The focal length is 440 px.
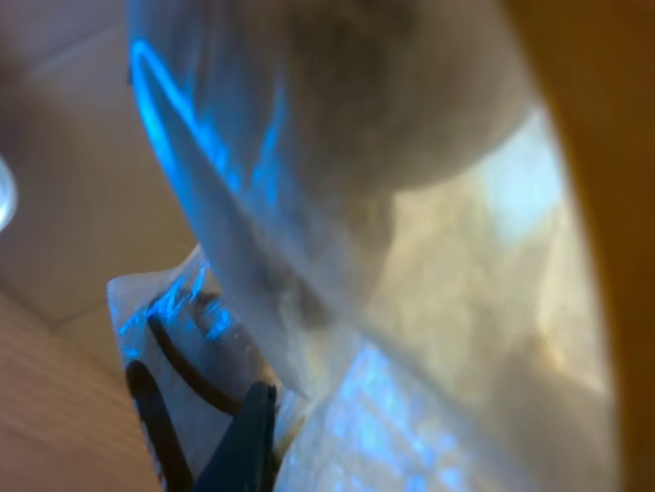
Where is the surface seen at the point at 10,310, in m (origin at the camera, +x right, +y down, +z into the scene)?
(-0.188, 0.038, 0.251)

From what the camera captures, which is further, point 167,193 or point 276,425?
point 167,193

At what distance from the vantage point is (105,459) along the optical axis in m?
0.28

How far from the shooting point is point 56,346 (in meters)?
0.27

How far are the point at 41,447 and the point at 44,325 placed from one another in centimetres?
7.3

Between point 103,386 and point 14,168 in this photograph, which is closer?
point 14,168

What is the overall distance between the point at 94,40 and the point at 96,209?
0.10 m

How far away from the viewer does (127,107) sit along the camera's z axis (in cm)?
22.5

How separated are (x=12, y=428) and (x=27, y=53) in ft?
0.63

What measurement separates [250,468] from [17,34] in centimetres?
23.1

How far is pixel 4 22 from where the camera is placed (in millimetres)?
194

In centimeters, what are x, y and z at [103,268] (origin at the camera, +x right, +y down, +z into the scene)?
(-14.9, 1.5, 28.5)

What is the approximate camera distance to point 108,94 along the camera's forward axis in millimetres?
220

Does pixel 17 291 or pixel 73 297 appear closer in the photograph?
pixel 17 291

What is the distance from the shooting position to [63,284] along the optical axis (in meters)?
0.29

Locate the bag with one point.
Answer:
(419, 246)

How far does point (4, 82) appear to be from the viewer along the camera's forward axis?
208 millimetres

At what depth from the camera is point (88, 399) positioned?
0.28m
